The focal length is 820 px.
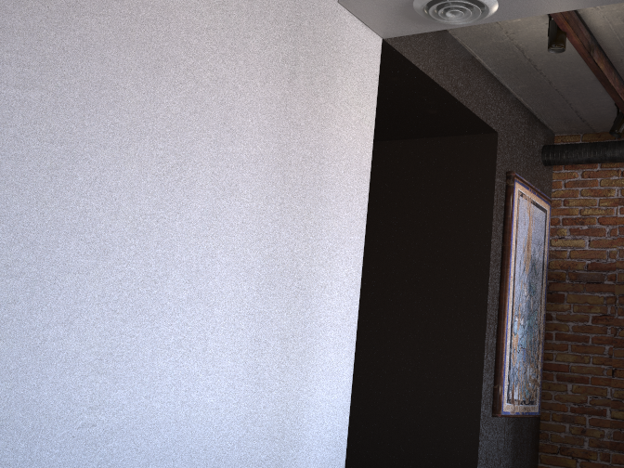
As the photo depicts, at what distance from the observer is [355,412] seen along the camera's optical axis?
5.10 m

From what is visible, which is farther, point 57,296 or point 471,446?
point 471,446

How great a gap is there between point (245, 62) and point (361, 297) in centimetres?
265

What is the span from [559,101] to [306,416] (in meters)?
3.01

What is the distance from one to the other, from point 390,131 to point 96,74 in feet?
10.1

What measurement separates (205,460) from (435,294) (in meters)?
2.58

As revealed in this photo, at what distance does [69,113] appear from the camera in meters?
2.17

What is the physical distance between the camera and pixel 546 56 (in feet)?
14.8

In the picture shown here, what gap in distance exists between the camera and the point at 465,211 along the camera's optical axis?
4961mm

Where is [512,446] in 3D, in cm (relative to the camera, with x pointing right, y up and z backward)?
(123, -130, -513)

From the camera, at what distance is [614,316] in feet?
18.0

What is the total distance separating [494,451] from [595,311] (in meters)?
1.30

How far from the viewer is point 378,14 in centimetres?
344

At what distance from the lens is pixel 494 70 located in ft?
15.7

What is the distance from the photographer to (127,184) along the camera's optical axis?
2.36 metres

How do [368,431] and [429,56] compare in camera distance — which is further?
[368,431]

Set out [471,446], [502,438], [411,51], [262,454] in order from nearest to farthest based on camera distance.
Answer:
[262,454]
[411,51]
[471,446]
[502,438]

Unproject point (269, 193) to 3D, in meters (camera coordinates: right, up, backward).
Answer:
(-0.15, 0.15, -2.95)

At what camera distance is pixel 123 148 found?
2340 millimetres

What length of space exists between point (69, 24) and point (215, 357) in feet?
3.76

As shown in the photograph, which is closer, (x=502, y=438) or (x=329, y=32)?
(x=329, y=32)

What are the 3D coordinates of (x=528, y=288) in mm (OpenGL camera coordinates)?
(1363, -342, -5241)

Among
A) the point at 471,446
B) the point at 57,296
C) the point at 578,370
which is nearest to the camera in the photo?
the point at 57,296
